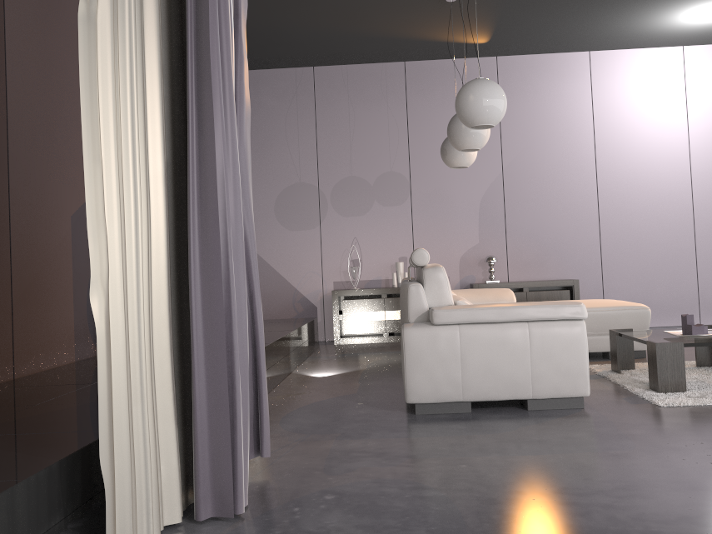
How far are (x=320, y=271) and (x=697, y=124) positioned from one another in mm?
4350

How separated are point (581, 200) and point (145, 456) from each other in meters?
6.65

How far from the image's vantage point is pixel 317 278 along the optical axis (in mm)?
8019

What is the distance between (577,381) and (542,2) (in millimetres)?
3907

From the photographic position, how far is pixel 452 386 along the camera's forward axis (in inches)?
146

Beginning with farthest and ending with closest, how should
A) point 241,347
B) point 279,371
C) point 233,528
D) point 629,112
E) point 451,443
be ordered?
point 629,112, point 279,371, point 451,443, point 241,347, point 233,528

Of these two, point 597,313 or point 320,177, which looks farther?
point 320,177

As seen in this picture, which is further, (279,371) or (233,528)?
(279,371)

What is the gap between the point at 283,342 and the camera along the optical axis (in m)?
5.32

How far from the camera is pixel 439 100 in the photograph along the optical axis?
793 centimetres

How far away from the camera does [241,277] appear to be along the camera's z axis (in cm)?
244

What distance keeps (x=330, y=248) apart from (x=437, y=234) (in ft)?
3.85

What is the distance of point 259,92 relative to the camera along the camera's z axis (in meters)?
8.07

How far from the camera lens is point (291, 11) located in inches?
248

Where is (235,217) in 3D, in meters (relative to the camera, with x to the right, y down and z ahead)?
(-0.40, -0.16, 2.44)

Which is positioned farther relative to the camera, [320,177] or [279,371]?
[320,177]

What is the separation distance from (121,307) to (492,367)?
2.24 m

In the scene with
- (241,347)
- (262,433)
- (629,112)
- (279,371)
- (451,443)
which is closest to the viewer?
(241,347)

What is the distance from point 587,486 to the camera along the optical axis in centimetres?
244

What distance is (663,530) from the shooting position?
2011 mm

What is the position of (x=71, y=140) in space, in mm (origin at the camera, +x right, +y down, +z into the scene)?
(-1652, -736, 4308)

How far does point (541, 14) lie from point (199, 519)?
18.8 feet

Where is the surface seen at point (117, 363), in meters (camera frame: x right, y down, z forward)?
(-0.61, 0.24, 1.90)
